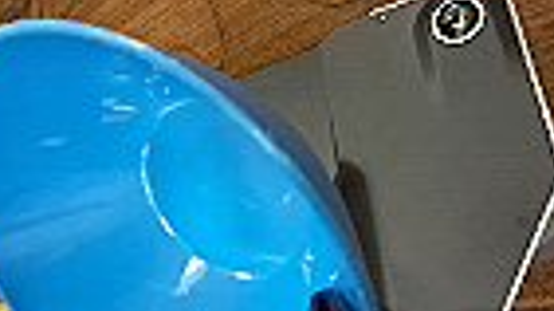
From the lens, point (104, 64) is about 13 centimetres away.
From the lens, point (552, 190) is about 34 centimetres away.
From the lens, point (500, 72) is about 38 centimetres away.
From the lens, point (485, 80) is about 39 centimetres away.
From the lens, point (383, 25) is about 45 centimetres away.
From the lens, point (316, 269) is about 15 centimetres away.
